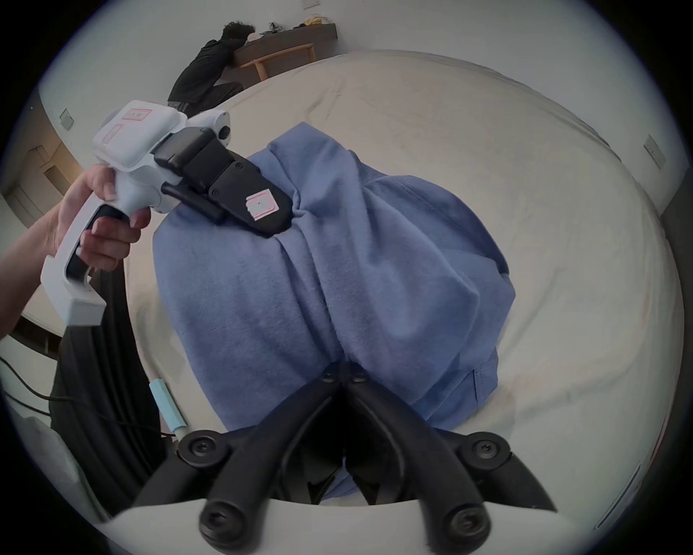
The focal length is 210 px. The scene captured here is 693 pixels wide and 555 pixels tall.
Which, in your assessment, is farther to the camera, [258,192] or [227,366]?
[258,192]

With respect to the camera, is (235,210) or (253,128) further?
(253,128)

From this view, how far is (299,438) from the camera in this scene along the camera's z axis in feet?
0.172

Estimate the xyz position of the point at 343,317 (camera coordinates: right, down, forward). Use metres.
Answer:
(-0.002, 0.021, 0.109)

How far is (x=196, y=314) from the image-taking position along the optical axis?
0.099 metres

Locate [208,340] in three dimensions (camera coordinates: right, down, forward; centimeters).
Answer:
(-8.0, 3.7, 9.8)

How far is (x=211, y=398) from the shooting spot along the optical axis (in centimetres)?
9.3

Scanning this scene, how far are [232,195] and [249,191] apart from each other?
0.47 inches

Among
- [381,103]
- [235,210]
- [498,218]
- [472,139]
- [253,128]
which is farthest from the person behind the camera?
[253,128]

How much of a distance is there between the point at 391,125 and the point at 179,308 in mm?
302

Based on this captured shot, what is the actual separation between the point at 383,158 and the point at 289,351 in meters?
0.201

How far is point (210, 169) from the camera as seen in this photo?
112 mm

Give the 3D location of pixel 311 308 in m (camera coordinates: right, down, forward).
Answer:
(-0.019, 0.017, 0.110)

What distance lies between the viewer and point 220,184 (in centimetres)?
11.7

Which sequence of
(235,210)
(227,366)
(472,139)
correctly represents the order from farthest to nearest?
(472,139) > (235,210) > (227,366)

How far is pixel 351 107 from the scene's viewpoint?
0.261 metres

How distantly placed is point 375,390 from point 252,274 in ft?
0.286

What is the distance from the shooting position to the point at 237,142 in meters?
0.274

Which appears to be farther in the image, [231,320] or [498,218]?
[498,218]

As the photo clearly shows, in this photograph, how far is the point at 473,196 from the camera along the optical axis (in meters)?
0.159

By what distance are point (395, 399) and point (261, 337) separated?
0.075 meters

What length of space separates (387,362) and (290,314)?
0.057 meters

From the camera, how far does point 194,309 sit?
0.325 feet
